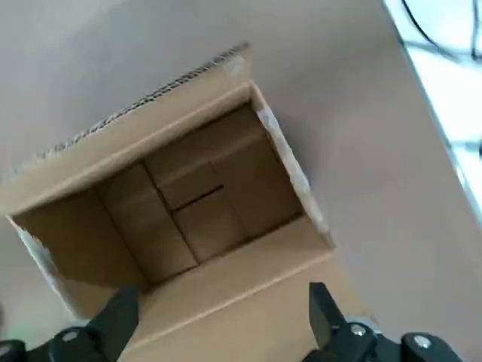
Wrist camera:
Horizontal alignment with the box at column 181, row 199 requires moving which way, left or right?

left

how much further forward from the fingertips to the box at column 181, row 199
Measure in mm.

approx. 393mm

